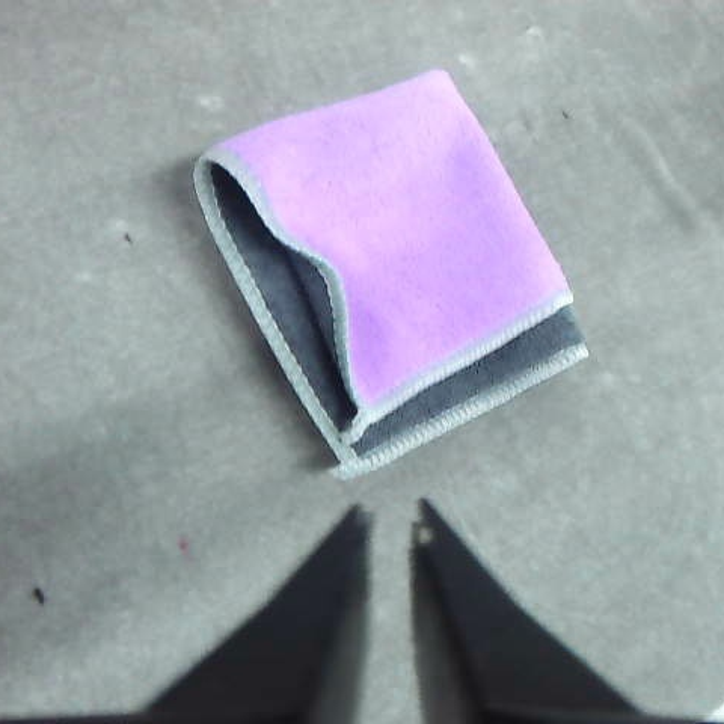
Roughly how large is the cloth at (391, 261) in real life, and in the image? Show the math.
Real size ≈ 13.5 cm
Opposite edges: (312, 111), (472, 415)
Size in the image = √((472 − 312)² + (415 − 111)²) = 344 px
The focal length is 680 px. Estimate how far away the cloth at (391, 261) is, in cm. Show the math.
Distance from the camera = focal length × real size / size in the image = 680 × 13.5 / 344 = 26.7 cm
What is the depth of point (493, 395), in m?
0.28
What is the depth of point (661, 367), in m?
0.32
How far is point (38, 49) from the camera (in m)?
0.26
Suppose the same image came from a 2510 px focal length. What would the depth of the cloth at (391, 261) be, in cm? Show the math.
Distance from the camera = focal length × real size / size in the image = 2510 × 13.5 / 344 = 98.5 cm
